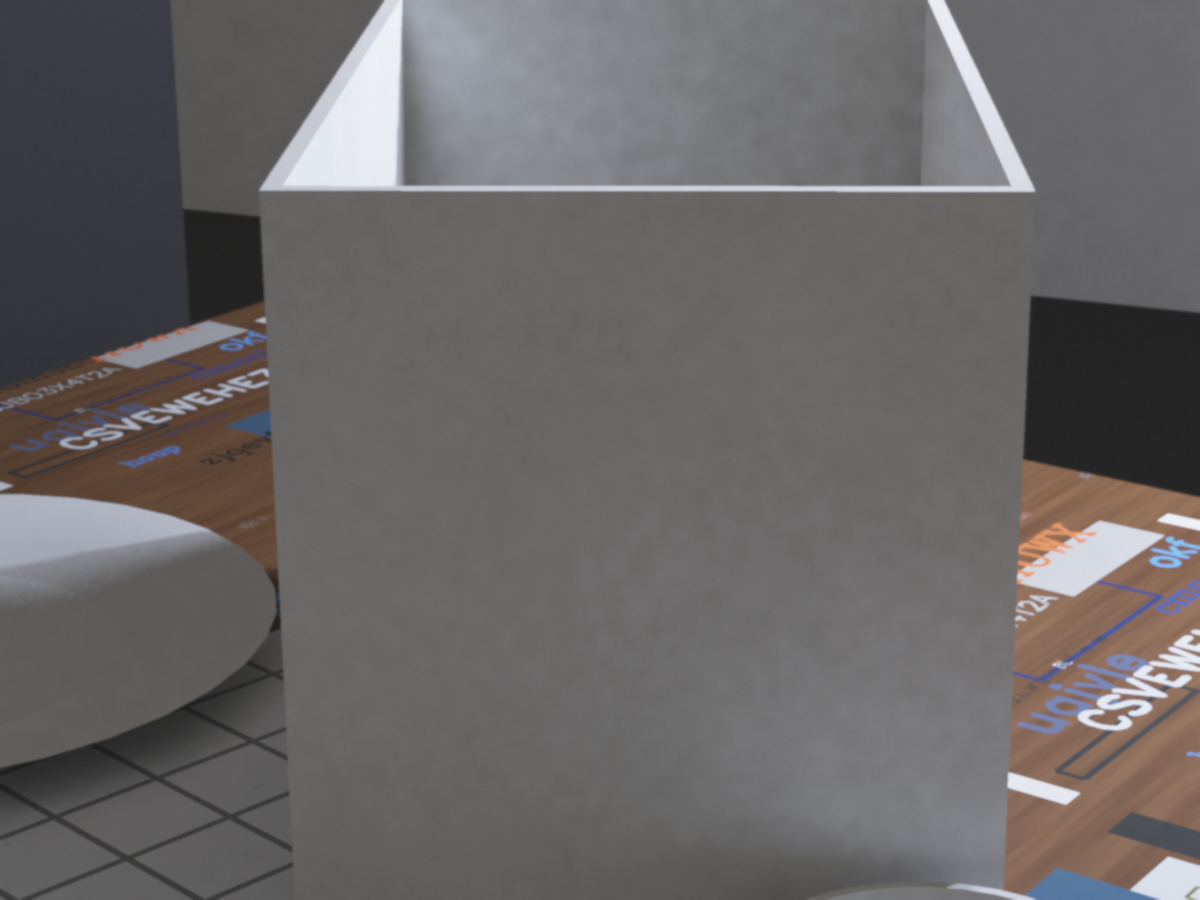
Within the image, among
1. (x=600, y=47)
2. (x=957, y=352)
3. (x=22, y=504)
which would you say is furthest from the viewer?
(x=22, y=504)

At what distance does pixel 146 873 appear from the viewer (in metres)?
0.812

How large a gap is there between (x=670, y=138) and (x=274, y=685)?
0.246 m

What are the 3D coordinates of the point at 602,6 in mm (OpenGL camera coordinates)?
(1, 160, -977)

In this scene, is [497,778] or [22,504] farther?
[22,504]

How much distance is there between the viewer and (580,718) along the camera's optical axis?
746 mm

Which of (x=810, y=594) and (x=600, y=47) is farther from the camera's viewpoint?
(x=600, y=47)

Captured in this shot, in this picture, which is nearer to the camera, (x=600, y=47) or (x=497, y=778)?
(x=497, y=778)

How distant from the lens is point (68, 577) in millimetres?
1024

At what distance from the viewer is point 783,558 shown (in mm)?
728

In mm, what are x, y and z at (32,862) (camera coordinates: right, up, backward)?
(-172, -125, -820)

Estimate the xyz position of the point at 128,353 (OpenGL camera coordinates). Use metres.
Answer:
(-0.230, 0.047, -1.321)

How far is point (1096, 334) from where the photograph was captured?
4.094m

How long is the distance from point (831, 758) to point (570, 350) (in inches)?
5.40

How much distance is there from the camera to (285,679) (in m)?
0.746

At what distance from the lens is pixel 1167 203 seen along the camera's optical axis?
4.168 metres

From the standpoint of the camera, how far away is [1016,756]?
886 mm

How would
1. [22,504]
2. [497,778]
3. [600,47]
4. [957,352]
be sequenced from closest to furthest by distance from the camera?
[957,352]
[497,778]
[600,47]
[22,504]

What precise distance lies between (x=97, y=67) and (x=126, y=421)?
0.246 m

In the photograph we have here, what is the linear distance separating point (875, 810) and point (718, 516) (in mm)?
98

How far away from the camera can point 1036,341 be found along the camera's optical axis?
4.062 m

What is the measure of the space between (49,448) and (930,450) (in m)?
0.574

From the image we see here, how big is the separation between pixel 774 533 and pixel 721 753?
0.067m
